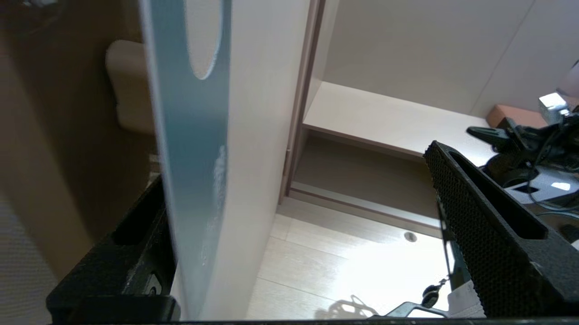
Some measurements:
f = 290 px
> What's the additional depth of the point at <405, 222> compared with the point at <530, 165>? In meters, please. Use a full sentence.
Compared with the point at <530, 165>, the point at <405, 222> is farther from the lens by 0.73 meters.
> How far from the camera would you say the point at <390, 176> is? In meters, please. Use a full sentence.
In this image, the depth of the point at <390, 176> is roughly 1.45 meters.
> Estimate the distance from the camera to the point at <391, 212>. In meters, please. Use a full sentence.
The distance between the lens and the point at <391, 212> is 1.27 meters.
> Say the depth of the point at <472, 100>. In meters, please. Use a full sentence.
In camera coordinates, the point at <472, 100> has a depth of 1.27 meters.
